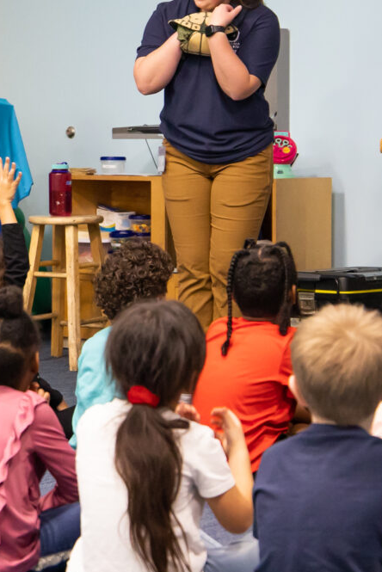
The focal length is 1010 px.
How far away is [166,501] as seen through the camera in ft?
4.70

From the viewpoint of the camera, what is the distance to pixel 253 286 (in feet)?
6.86

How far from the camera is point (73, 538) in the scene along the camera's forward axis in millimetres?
1803

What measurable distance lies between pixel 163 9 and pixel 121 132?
1.30 meters

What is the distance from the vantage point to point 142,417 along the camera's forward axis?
1.43 m

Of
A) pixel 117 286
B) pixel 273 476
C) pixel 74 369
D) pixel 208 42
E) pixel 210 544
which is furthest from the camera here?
pixel 74 369

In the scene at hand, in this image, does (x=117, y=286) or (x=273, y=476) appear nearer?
(x=273, y=476)

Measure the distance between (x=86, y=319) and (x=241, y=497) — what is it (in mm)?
2628

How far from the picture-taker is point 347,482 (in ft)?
4.13

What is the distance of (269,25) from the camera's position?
2679mm

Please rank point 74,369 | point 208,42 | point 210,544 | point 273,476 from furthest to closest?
point 74,369
point 208,42
point 210,544
point 273,476

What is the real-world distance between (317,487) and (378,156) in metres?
2.72

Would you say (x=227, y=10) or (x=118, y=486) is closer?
(x=118, y=486)

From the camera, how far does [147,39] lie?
274cm

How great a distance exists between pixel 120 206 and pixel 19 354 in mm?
2717

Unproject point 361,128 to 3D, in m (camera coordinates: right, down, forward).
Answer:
(0.66, -0.61, 3.86)

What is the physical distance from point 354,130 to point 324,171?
0.21m

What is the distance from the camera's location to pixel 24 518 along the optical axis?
169 centimetres

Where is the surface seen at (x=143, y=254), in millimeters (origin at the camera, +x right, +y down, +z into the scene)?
(-103, -69, 2164)

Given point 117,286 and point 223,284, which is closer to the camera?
point 117,286

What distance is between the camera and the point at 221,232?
2.65 meters

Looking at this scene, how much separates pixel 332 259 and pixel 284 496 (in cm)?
279

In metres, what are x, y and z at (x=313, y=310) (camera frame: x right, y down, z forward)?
(0.42, 0.08, 3.49)
